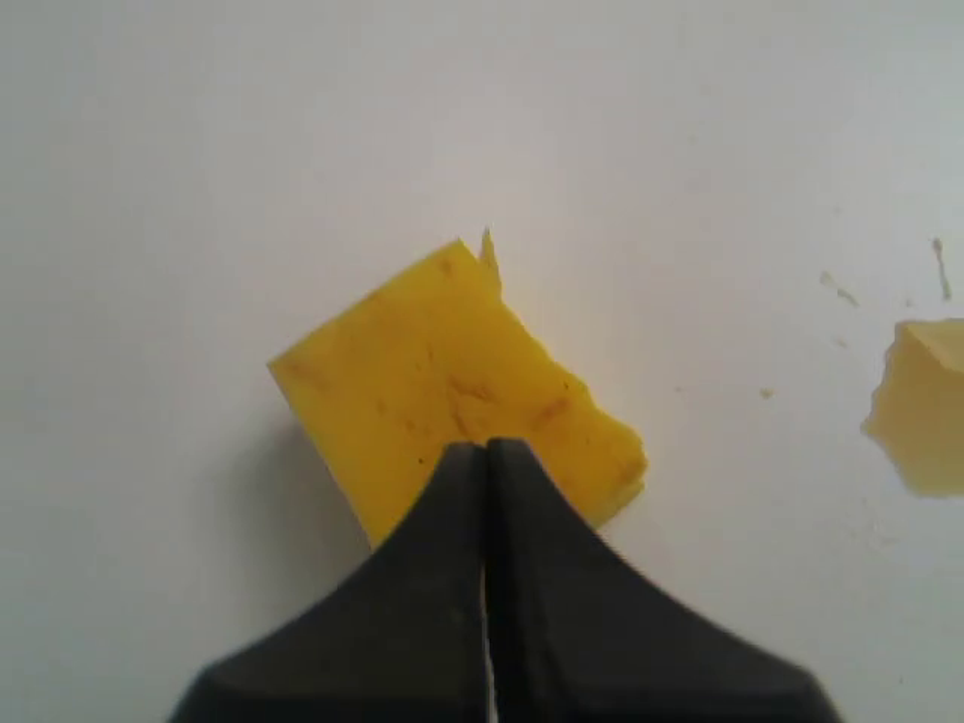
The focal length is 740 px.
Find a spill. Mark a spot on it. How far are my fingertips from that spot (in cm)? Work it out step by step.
Where the fingertips would meet: pixel (489, 525), depth ≈ 12.0 cm
Spill: pixel (924, 407), depth ≈ 31.0 cm
Ahead = object depth - fingertip depth = 31.0 - 12.0 = 19.0 cm
Right of the fingertips ≈ 18.3 cm
Down from the fingertips ≈ 0.1 cm
Straight-line distance = sqrt(ahead^2 + right^2 + down^2) = sqrt(19.0^2 + 18.3^2 + 0.1^2) = 26.4 cm
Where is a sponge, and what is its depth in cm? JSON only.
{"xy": [437, 377], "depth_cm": 28.4}
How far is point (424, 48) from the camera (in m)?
0.428
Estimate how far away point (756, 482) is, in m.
0.311
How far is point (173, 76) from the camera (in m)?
0.454
